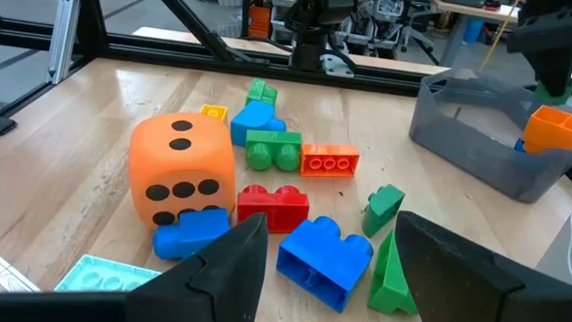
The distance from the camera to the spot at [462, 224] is 33.2 cm.
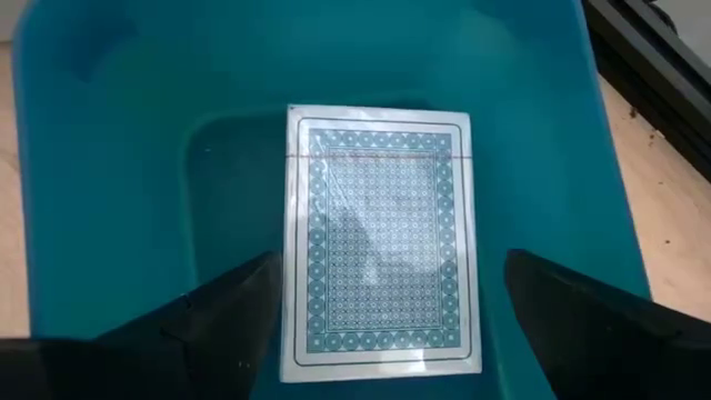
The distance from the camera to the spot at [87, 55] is 8.3 cm.
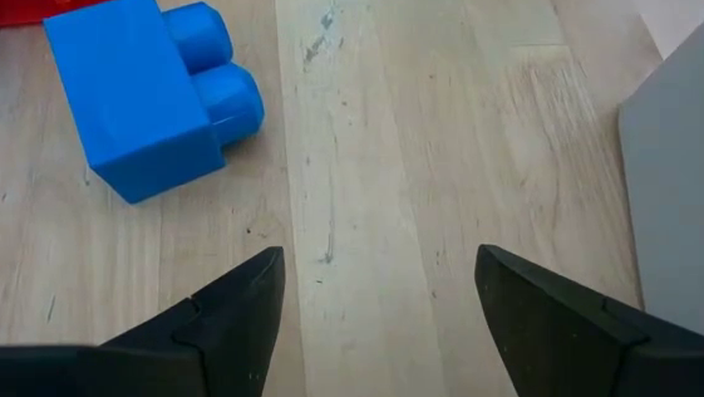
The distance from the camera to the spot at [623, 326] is 6.4 cm.
